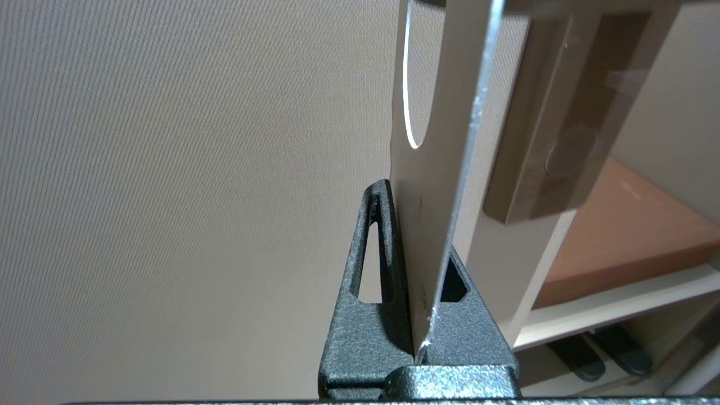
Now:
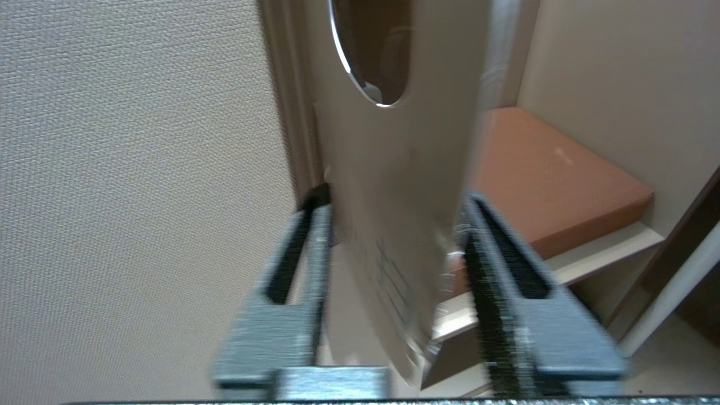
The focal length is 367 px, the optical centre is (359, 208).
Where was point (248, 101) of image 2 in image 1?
[489, 100]
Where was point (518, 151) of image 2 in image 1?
hidden
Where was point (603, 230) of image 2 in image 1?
[669, 267]
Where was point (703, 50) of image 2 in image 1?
out of view
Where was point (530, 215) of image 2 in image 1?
[599, 243]
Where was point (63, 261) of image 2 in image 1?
[316, 212]
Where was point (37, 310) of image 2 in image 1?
[282, 251]
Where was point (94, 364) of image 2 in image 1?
[292, 308]
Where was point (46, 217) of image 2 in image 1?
[325, 173]
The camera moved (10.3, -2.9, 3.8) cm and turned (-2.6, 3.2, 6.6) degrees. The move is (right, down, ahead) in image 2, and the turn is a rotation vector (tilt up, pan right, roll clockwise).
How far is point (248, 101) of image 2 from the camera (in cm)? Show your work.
Same point in image 1: (489, 100)
Lens distortion: small
With the camera's turn undone = (489, 100) rotated by (2.6, -3.2, -6.6) degrees = (454, 71)
Shift in x = 454 − 248 = 206 px
Pixels from centre = 454 − 359 = 95 px
Depth = (focal length × move right − pixels from centre × move ahead) ÷ shift = (367 × 10.3 − 95 × 3.8) ÷ 206 = (3780.1 − 361) ÷ 206 = 3419.1 ÷ 206 = 16.6 cm
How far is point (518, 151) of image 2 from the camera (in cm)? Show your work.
Same point in image 1: hidden, so can't triangulate
Depth by eye ≈ 83.4 cm
